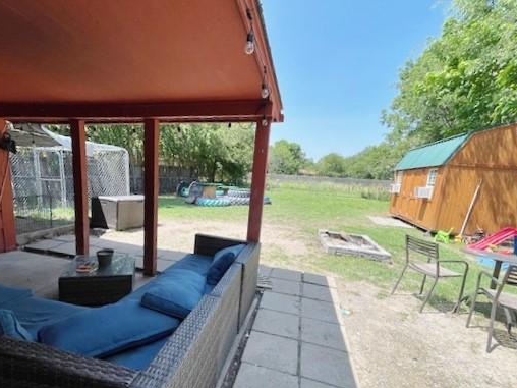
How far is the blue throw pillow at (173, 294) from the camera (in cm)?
162.0
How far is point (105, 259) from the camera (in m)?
2.84
